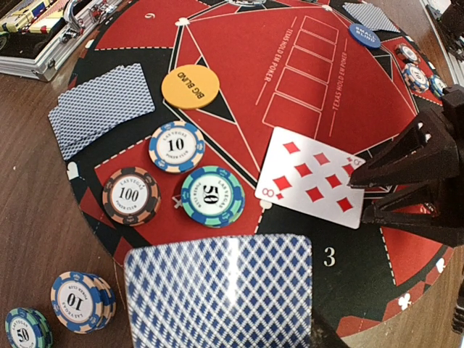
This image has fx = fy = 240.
How wide does the hand have to open to take the chip at (176, 148) (mm)?
=> 39 millimetres
how far away is the face-up card at (305, 175) from the camera in this shot
Give it in mm.
=> 180 millimetres
